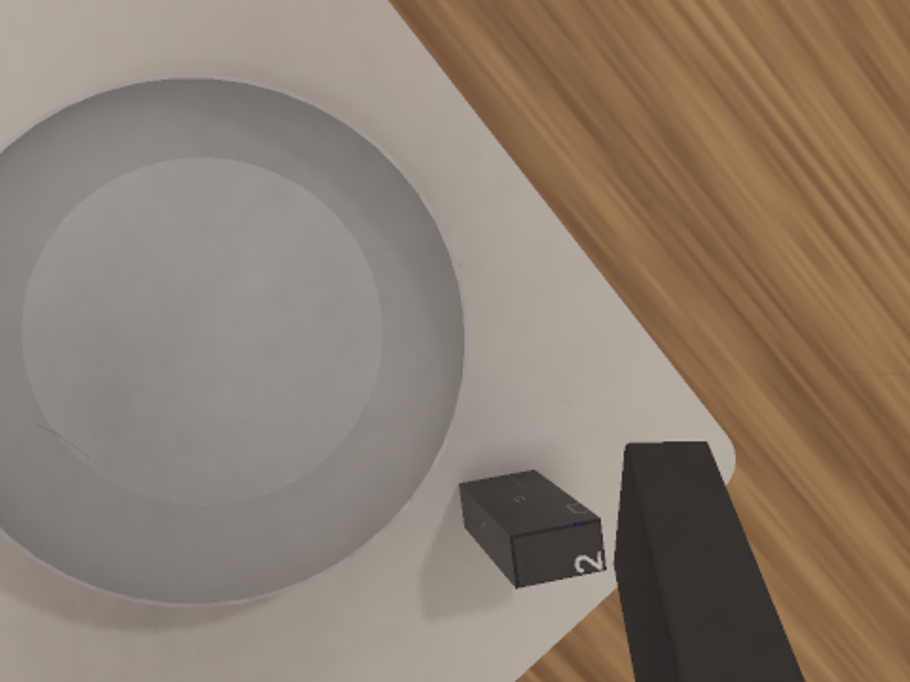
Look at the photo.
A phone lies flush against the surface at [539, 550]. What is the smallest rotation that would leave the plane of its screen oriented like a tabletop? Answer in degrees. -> 0
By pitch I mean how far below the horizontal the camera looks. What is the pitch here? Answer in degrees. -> 77
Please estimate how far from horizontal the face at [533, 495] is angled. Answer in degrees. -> 90
